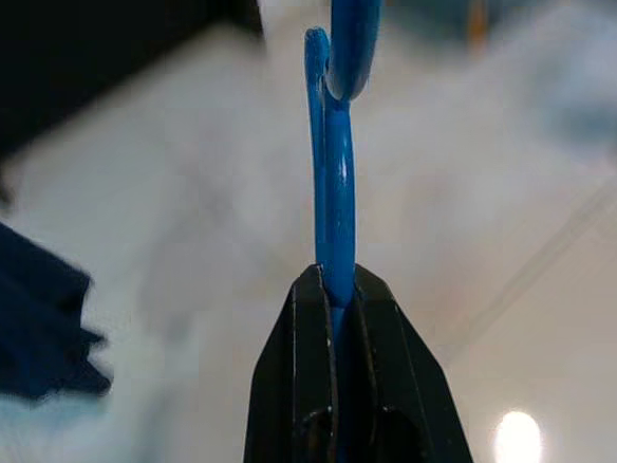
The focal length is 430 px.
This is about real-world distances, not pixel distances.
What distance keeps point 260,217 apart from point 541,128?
630 millimetres

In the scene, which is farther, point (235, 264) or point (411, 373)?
point (235, 264)

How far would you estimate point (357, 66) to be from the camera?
0.235ft

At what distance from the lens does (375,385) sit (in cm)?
6.8

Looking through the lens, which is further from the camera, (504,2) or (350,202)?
(504,2)

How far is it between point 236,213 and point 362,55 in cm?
82.0

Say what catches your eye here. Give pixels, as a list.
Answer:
- blue hanger wire [334,163]

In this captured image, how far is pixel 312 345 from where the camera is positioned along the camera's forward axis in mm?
72

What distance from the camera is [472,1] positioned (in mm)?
878

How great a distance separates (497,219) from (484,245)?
6.2 centimetres

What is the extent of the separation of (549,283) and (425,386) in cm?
85.1

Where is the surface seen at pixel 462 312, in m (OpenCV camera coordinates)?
(0.281, 0.147, 0.788)

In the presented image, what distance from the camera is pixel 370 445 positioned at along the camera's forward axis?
6.8 centimetres

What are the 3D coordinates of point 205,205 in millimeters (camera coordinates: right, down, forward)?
(-216, -55, 882)

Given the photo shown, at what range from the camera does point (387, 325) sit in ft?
0.254

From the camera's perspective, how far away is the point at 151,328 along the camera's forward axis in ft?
2.645

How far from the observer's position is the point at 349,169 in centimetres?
8.7

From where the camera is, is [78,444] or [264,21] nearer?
[78,444]
